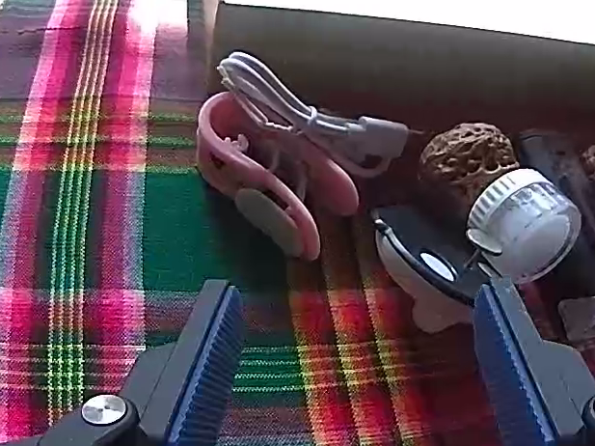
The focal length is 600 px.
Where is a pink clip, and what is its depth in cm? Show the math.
Pixel: (236, 151)
Endpoints: (237, 207), (298, 136)
Size in pixels = √((298 - 237)² + (207 - 136)²) = 94 px
Physical size ≈ 2.5 cm
Distance = focal length × physical size / size in pixels = 600 × 2.5 / 94 = 16.0 cm
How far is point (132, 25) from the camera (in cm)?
19.5
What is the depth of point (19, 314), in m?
0.124
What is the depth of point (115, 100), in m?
0.172
